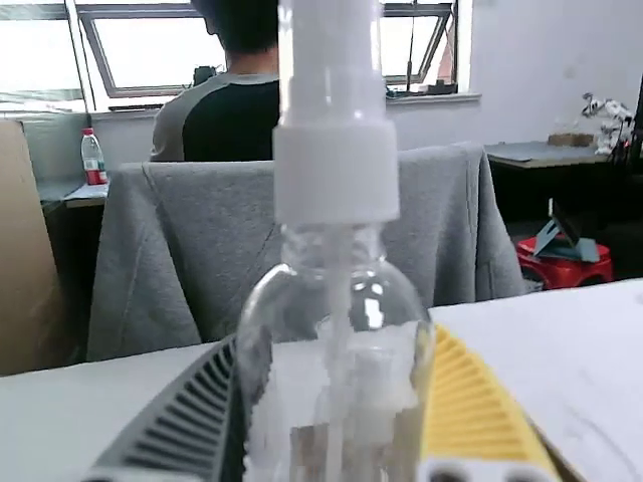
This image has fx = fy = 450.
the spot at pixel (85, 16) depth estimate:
204.9 cm.
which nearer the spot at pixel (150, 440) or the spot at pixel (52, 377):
The spot at pixel (150, 440).
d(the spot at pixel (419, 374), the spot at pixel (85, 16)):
245.7 cm.
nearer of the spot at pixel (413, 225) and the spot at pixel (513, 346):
The spot at pixel (513, 346).
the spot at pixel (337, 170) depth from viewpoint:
11.1 cm.
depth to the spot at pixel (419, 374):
12.3 cm.
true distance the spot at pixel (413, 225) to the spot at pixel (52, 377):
42.4 cm.
